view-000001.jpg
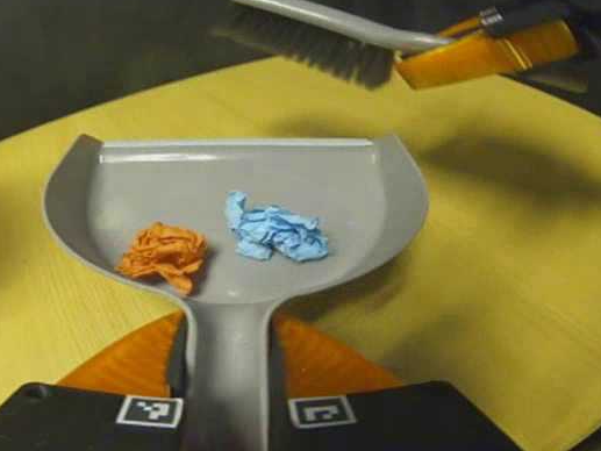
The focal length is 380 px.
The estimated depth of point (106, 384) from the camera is 0.085 metres.
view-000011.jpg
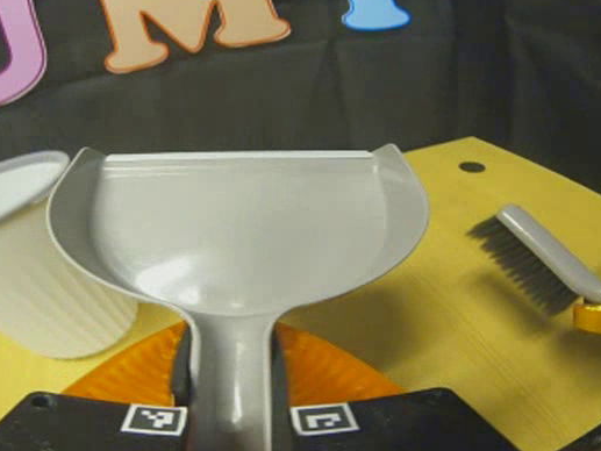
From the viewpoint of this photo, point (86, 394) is 0.081 metres away.
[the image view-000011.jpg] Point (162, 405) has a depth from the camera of 0.084 metres.
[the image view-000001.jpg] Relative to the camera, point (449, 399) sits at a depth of 0.080 metres.
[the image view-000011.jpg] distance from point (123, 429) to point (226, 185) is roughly 0.157 metres
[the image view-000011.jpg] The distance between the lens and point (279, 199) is 0.197 metres.
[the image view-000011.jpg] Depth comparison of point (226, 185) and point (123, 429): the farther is point (226, 185).
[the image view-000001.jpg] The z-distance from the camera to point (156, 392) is 0.086 metres.
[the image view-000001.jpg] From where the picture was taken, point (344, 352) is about 0.118 metres away.
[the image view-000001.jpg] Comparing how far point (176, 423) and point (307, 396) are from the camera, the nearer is point (176, 423).
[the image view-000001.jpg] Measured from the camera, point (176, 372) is 0.098 metres away.
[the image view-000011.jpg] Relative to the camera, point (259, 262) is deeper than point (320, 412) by 0.097 metres.
